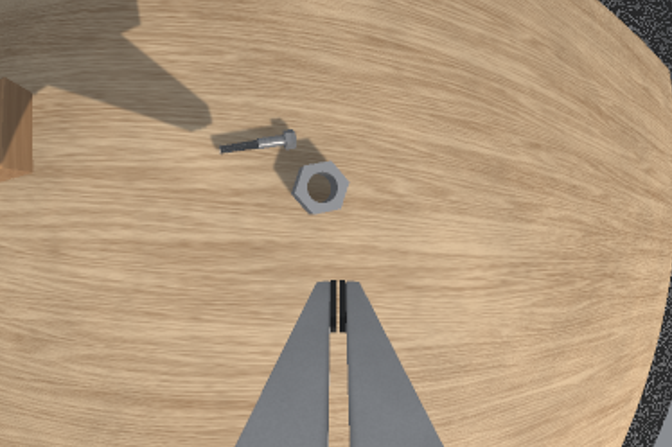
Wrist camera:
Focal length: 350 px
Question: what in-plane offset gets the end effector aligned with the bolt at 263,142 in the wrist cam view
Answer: Needs 3.8cm left and 3.3cm up to point at the bolt at 263,142.

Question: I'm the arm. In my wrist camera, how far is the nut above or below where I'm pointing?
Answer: Just 0.8cm up.

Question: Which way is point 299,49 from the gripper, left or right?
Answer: Left, as far as I can tell.

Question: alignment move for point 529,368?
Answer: Go 16.4cm right and 15.0cm down.

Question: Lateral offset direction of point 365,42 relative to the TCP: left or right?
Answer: Right, judging by the image.

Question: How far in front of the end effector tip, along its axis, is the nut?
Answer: 7.6cm more.

